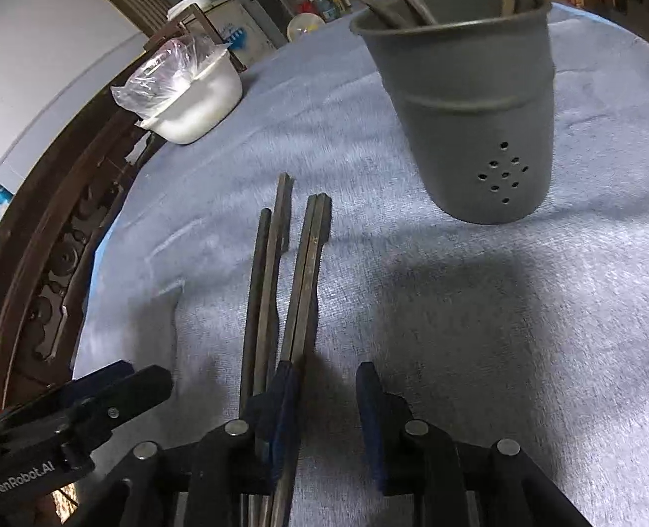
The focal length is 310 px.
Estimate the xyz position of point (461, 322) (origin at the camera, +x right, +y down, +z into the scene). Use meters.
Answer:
(0.057, 0.024, 0.116)

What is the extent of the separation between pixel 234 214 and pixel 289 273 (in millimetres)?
95

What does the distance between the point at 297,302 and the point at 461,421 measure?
96mm

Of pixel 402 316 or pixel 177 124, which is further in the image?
pixel 177 124

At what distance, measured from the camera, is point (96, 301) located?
0.318 meters

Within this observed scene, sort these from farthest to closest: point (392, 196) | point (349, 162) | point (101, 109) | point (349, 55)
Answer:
point (101, 109), point (349, 55), point (349, 162), point (392, 196)

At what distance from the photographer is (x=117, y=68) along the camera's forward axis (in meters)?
1.349

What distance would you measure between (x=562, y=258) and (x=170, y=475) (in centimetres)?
16.2

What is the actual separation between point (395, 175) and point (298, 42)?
487 millimetres

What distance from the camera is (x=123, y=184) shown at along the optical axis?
487 mm

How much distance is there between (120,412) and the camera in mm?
107

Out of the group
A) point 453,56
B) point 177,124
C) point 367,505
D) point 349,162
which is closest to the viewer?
point 453,56

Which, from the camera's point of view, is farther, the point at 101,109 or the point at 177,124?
the point at 101,109

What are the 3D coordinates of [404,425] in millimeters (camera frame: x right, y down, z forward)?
(23, 46, 76)

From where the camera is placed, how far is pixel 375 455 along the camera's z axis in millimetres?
69

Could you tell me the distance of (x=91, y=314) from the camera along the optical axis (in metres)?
0.306

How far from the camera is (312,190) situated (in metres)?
0.202

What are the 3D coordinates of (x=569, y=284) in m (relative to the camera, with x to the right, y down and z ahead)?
(0.103, 0.006, 0.098)

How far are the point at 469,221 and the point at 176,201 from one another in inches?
11.89

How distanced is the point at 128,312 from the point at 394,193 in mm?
260

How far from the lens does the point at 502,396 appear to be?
9.3 cm

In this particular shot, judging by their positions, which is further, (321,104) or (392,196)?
(321,104)

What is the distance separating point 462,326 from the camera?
0.115 metres
